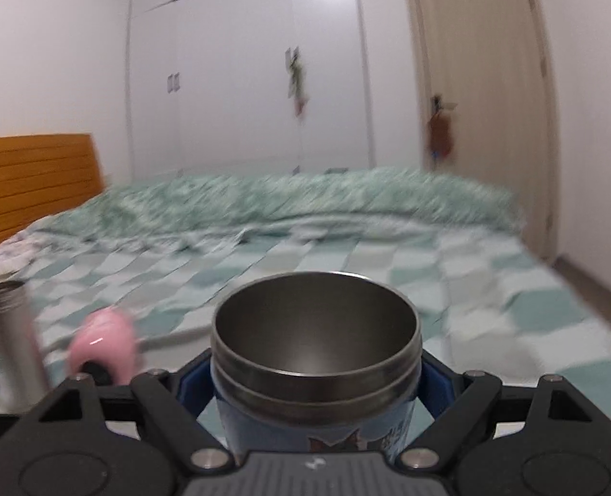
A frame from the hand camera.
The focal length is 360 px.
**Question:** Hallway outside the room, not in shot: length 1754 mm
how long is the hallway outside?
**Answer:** The hallway is 1754 mm long.

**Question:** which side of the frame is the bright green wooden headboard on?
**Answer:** Left, but it's orange-brown, not green.

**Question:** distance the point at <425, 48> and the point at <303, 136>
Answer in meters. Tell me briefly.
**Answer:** Approximately 0.97 m.

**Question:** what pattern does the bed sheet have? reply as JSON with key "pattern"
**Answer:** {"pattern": "checkered"}

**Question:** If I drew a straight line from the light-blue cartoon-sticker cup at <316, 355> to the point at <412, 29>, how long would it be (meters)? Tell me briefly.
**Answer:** Estimated: 2.34 m.

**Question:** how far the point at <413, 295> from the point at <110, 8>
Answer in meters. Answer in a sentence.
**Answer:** That's roughly 2.95 m.

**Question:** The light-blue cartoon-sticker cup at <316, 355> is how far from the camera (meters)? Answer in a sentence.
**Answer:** It's roughly 0.14 m from the lens.

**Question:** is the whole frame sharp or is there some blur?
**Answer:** There's some blur, mostly on the bed and the room behind it.

